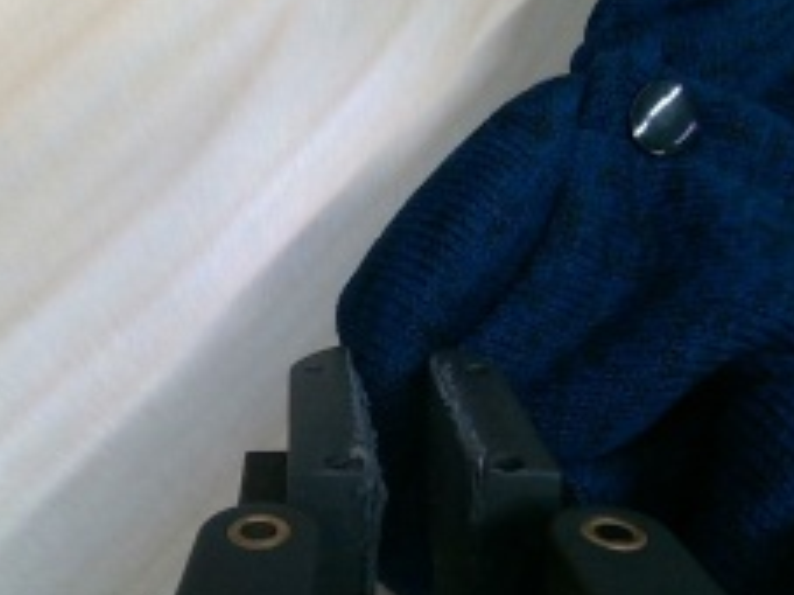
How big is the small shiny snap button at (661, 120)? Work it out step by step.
True size ≈ 1.0 cm
Edge pixels: (647, 87), (674, 151)
Size in pixels = sqrt((674 - 647)^2 + (151 - 87)^2) = 69 px
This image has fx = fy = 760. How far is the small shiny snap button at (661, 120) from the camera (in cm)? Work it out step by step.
Distance from the camera = focal length * true size / size in pixels = 760 * 1.0 / 69 = 11.0 cm
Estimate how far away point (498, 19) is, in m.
0.171
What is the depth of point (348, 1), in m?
0.168
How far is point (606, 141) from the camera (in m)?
0.112
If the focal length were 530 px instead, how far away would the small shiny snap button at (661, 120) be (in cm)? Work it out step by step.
Distance from the camera = focal length * true size / size in pixels = 530 * 1.0 / 69 = 7.7 cm
